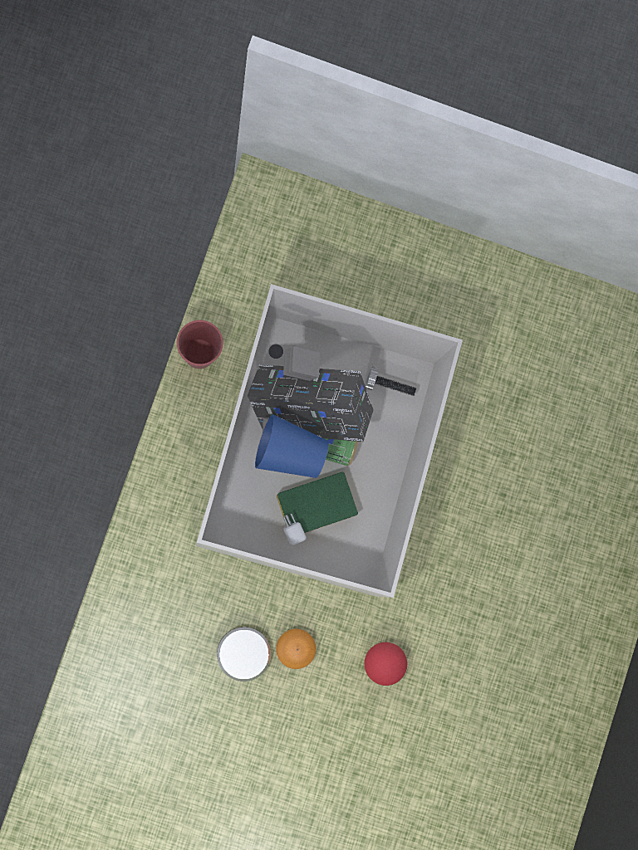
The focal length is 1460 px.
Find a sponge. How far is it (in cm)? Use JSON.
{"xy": [318, 502], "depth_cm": 232.9}
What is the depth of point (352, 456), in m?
2.333
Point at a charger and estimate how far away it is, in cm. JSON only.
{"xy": [293, 531], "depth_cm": 228.4}
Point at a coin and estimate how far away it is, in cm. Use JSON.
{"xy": [276, 351], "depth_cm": 238.8}
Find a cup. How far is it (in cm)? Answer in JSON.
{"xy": [290, 449], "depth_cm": 216.8}
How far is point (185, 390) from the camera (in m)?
2.373
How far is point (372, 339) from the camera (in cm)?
235.6
